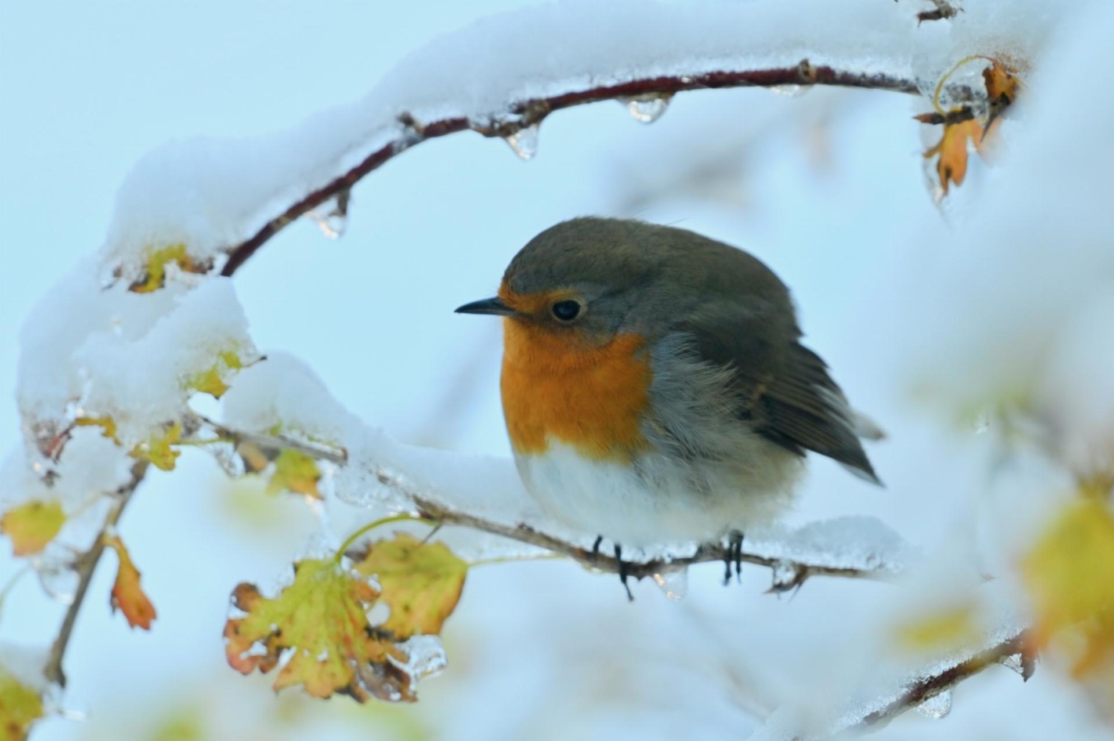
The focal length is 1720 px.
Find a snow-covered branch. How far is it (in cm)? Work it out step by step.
Location: (532, 530)
Edges: (198, 423), (894, 574)
Size in pixels = sqrt((894 - 198)**2 + (574 - 423)**2) = 712 px
Real size ~ 17.9 cm
Distance = focal length * real size / size in pixels = 1720 * 17.9 / 712 = 43.2 cm
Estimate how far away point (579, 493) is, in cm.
46.3
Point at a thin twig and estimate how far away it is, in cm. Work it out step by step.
Location: (555, 104)
Edges: (232, 249), (911, 82)
Size in pixels = sqrt((911 - 232)**2 + (249 - 82)**2) = 699 px
Real size ~ 15.4 cm
Distance = focal length * real size / size in pixels = 1720 * 15.4 / 699 = 37.9 cm
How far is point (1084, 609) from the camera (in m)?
0.305
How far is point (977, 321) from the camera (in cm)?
24.9
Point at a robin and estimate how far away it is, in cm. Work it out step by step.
Location: (657, 385)
Edges: (503, 278), (878, 481)
Size in pixels = sqrt((878 - 503)**2 + (481 - 278)**2) = 426 px
Real size ~ 12.1 cm
Distance = focal length * real size / size in pixels = 1720 * 12.1 / 426 = 48.9 cm
